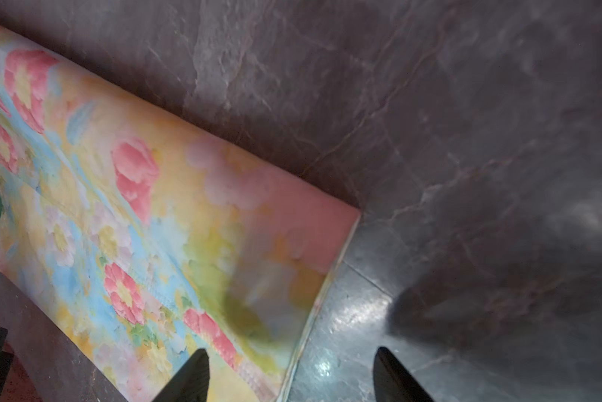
I'd like the distance from the camera to the floral cloth located at (170,246). Answer in a sentence. -> The estimated depth of the floral cloth located at (170,246) from the camera is 0.105 m.
How far apart sideways are the gripper tips and the floral cloth located at (170,246), and in what direction? Answer in a sentence. -> Seen from the wrist camera, the floral cloth located at (170,246) is offset from the fingertips by 0.048 m left.
What is the vertical displacement of the floral cloth located at (170,246) from the gripper axis in the end effector's frame? Answer in a sentence. -> Looking through the wrist camera, the vertical separation between the gripper's forward line and the floral cloth located at (170,246) is 0.030 m up.
